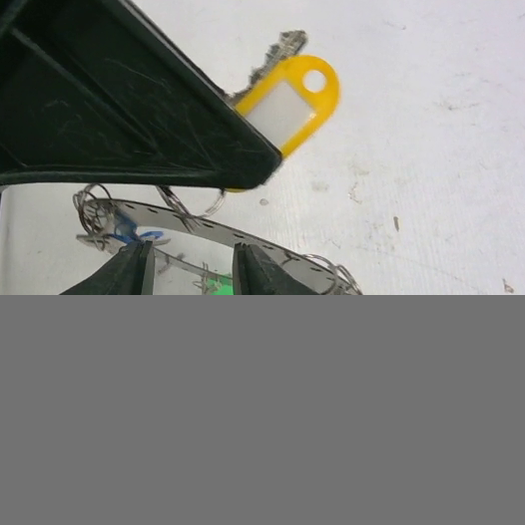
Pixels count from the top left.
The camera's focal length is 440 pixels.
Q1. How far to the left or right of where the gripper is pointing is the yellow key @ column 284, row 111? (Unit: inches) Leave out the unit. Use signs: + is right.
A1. 1.1

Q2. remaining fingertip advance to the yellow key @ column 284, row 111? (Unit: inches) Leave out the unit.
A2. 0.7

